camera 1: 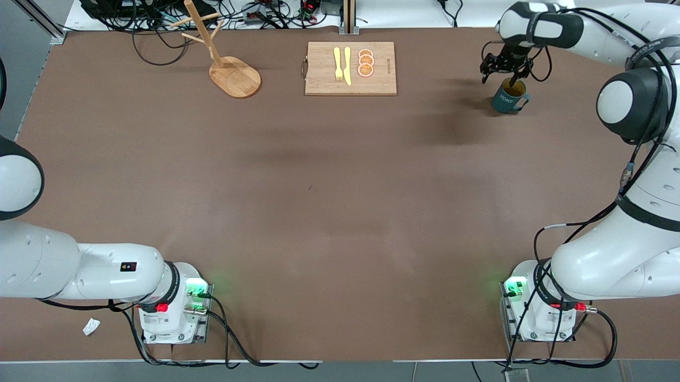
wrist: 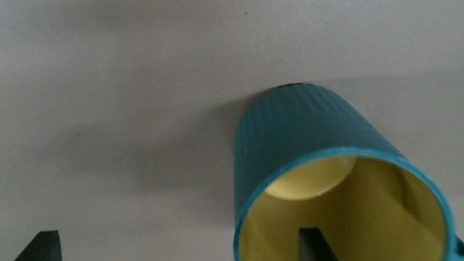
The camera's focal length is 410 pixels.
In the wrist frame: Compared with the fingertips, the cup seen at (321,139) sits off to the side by 5.5 cm right.
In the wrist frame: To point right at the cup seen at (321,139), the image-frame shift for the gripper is up.
